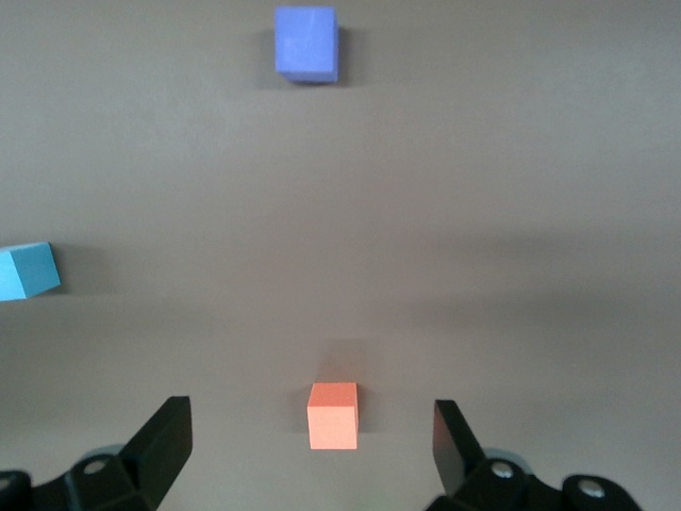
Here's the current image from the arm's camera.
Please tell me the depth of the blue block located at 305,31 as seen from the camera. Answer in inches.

approximately 16.0 inches

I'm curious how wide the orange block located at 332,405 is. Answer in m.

approximately 0.063 meters

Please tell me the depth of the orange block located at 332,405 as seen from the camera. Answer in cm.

approximately 52.2 centimeters

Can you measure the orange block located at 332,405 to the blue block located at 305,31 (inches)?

approximately 16.9 inches

